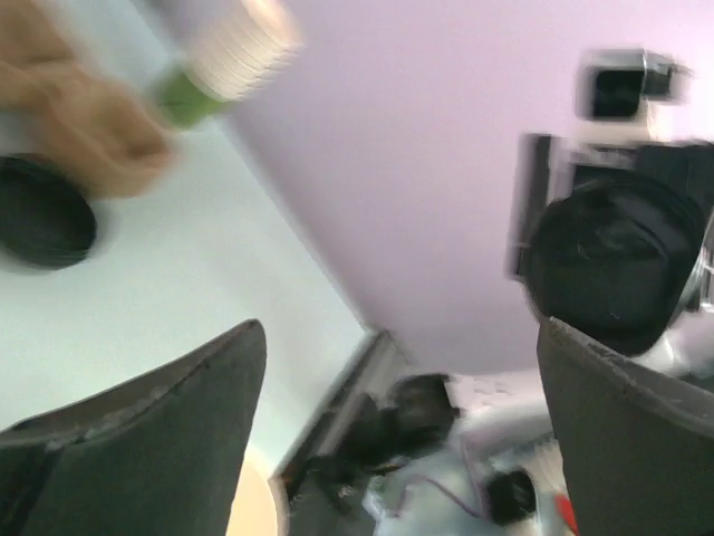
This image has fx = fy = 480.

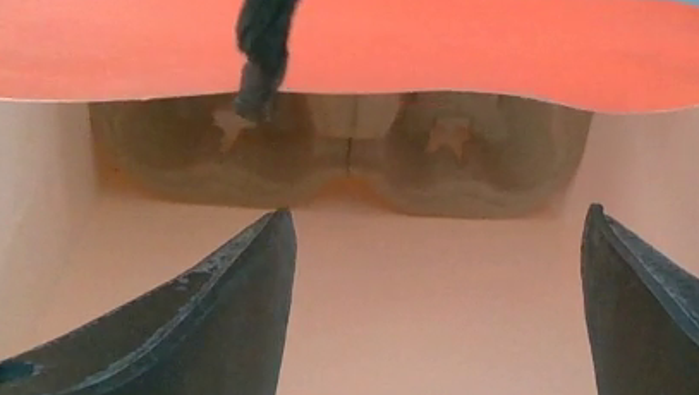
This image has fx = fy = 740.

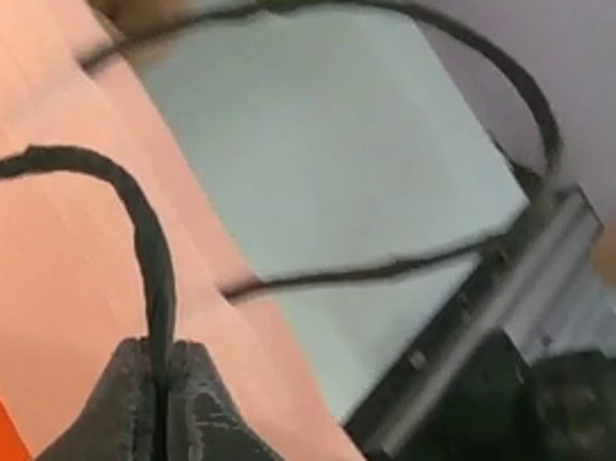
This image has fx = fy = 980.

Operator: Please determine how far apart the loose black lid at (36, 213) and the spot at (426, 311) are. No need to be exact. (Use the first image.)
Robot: 64 cm
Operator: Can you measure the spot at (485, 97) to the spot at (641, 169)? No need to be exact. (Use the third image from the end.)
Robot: 53 cm
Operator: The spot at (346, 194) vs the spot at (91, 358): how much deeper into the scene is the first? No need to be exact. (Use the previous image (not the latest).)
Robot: 27 cm
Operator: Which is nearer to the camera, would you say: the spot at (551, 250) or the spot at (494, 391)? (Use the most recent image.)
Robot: The spot at (494, 391)
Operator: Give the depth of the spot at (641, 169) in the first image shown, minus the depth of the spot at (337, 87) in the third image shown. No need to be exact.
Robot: -47 cm
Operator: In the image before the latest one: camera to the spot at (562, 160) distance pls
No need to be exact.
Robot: 35 cm
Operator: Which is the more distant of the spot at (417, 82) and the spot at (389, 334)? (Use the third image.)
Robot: The spot at (417, 82)
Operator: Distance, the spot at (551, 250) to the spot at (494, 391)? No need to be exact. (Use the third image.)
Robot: 21 cm
